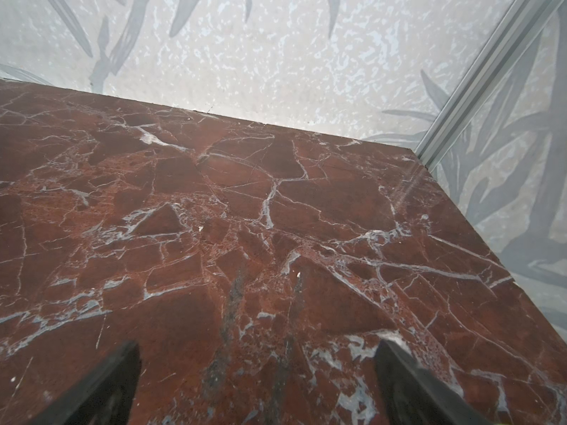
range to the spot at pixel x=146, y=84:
15 in
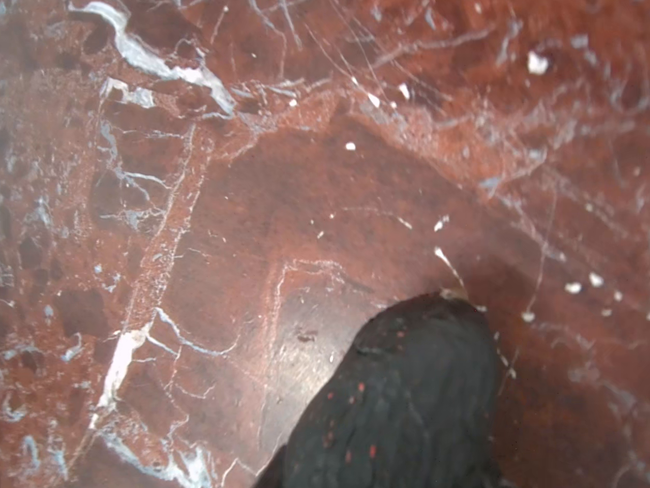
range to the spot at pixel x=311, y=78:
5 in
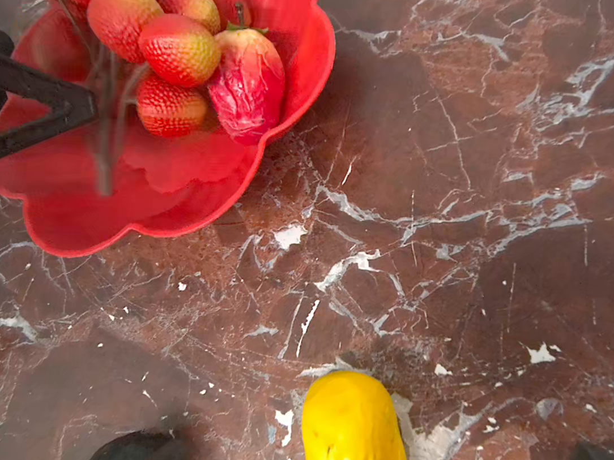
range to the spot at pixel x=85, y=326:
11 in
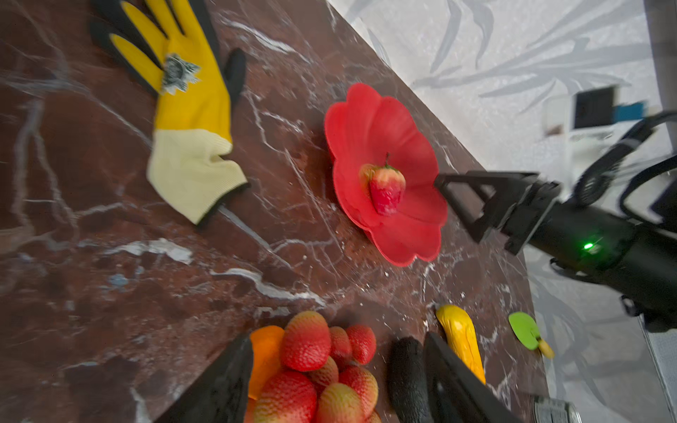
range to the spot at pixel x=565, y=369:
25 in
